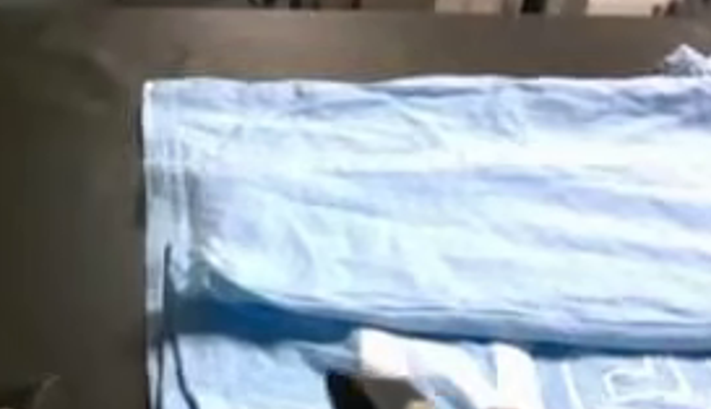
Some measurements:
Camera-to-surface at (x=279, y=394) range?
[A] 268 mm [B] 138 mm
[A] 268 mm
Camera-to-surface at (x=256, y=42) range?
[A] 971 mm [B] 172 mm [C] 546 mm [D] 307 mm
[C] 546 mm
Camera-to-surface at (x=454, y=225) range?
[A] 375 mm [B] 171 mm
[A] 375 mm
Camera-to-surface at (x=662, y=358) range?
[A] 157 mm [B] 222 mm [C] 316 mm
[C] 316 mm
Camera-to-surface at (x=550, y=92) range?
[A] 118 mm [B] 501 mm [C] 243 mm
[B] 501 mm
